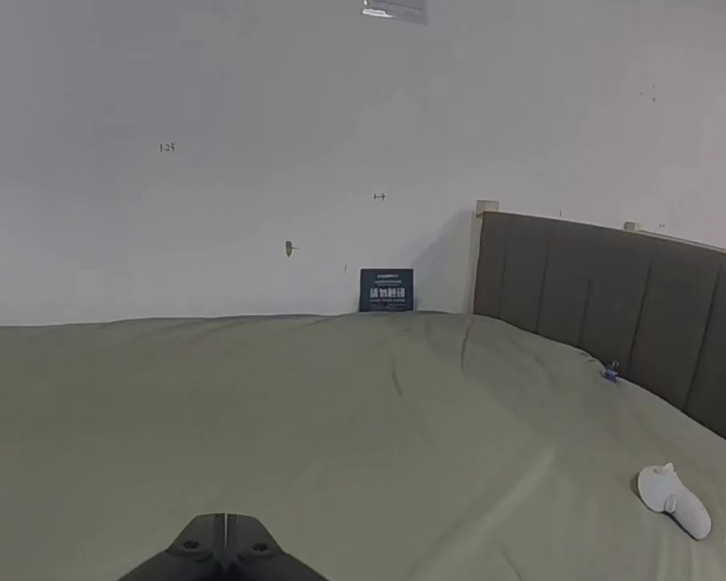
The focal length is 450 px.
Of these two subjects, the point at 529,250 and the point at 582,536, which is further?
the point at 529,250

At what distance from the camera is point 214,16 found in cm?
107.1

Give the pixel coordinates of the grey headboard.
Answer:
(669, 337)

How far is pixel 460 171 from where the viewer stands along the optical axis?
142.8 cm

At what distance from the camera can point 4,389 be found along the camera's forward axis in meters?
0.579

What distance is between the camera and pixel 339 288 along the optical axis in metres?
1.350

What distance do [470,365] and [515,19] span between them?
125.7cm

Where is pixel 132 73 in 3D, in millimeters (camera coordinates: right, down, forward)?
(-577, -599, 1019)

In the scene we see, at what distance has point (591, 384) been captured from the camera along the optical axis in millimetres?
815

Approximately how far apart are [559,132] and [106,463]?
5.611 ft

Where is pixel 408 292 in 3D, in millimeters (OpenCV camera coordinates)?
(144, 7, 1437)

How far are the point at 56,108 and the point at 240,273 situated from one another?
27.54 inches

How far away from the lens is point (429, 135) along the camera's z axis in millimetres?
1367

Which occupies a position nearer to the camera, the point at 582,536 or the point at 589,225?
the point at 582,536

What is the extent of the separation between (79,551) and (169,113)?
3.559 feet

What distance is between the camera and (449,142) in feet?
4.583

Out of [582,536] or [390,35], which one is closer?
[582,536]

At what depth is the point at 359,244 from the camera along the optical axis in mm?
1347
